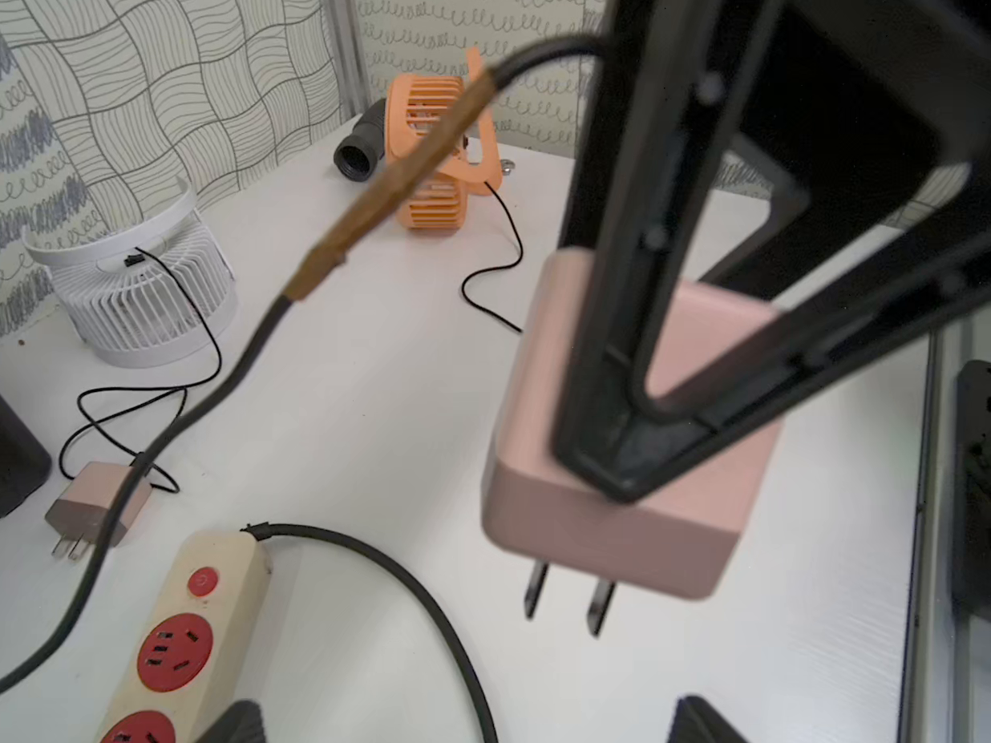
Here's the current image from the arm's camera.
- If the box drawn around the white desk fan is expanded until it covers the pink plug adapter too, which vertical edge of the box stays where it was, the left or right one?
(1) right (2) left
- (2)
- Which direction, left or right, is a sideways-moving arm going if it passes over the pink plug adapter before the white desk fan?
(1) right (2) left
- (2)
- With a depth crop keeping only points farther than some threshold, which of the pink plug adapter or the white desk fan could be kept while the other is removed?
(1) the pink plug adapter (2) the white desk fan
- (2)
